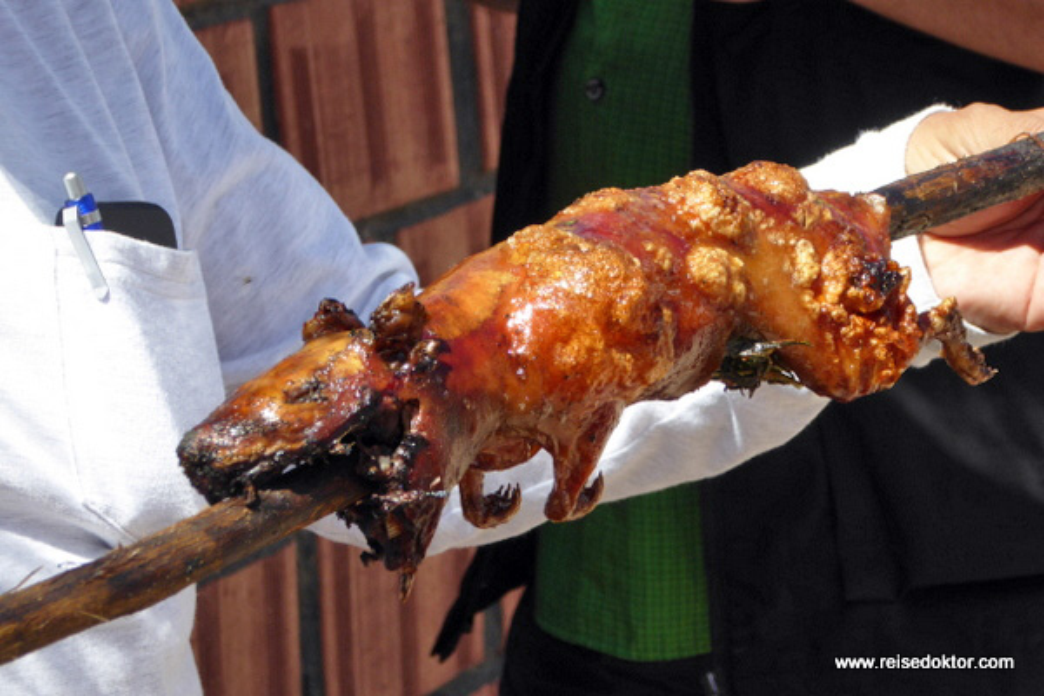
Any idea how wide the blue pen seen at (79, 223) is, in mm? Leave out the unit. Answer: 13
Would you mind estimating how wide the roasted meat seen at (576, 350) is, in mm? Leave out the unit. Answer: 104
gripper aperture needed for the pen clip seen at (84, 251), in mm? Leave out the unit. Answer: 6
